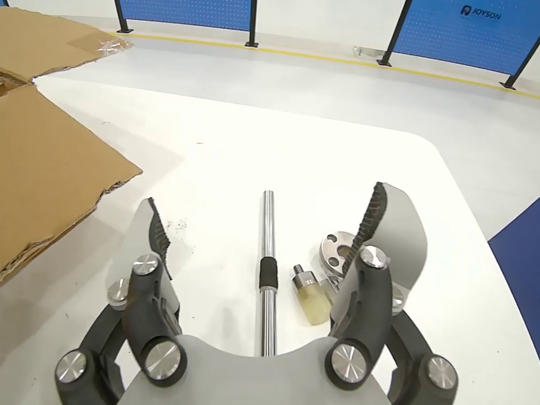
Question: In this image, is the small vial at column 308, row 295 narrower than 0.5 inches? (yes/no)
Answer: no

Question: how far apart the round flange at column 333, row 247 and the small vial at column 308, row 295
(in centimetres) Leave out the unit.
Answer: 6.2

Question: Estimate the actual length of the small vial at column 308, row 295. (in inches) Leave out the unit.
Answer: 2.4

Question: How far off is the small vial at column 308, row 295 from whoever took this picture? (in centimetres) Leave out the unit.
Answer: 25.1

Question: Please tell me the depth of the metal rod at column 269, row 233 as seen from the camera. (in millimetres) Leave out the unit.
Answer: 312

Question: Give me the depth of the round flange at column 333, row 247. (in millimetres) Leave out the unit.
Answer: 285

